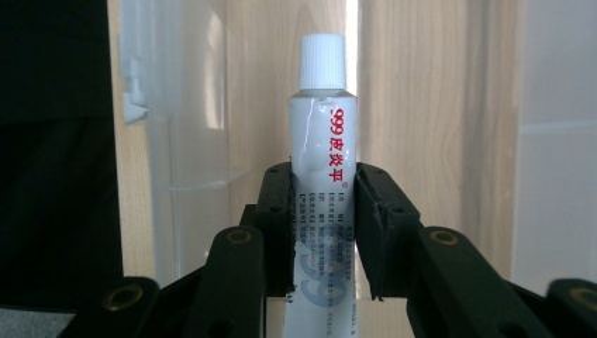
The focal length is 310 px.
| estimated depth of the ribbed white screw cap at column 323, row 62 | 9.3 cm. |
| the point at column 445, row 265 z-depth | 6.1 cm. |
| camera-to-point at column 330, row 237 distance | 9.5 cm. |
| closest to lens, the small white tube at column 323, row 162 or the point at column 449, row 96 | The small white tube at column 323, row 162. |
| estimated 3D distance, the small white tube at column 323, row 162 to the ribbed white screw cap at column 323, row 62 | 3.1 cm. |
